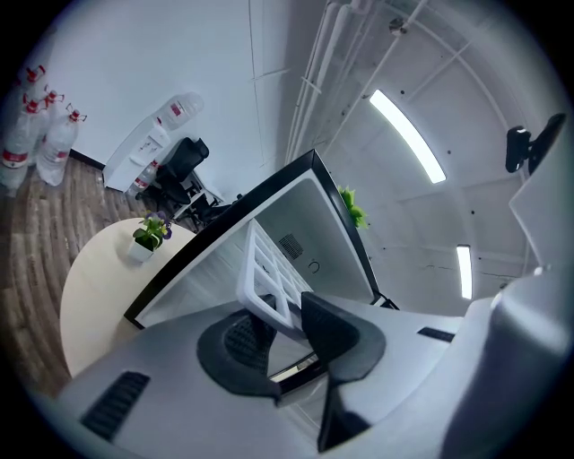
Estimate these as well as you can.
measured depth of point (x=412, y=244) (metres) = 2.87
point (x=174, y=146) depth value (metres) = 1.33
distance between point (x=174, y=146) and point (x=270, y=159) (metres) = 2.61
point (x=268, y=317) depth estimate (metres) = 0.08
